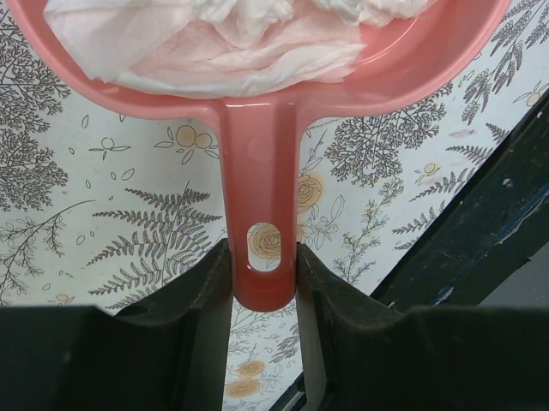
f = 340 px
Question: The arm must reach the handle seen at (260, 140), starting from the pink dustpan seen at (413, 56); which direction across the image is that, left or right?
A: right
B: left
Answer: B

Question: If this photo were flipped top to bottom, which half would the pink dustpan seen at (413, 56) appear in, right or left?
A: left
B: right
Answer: B

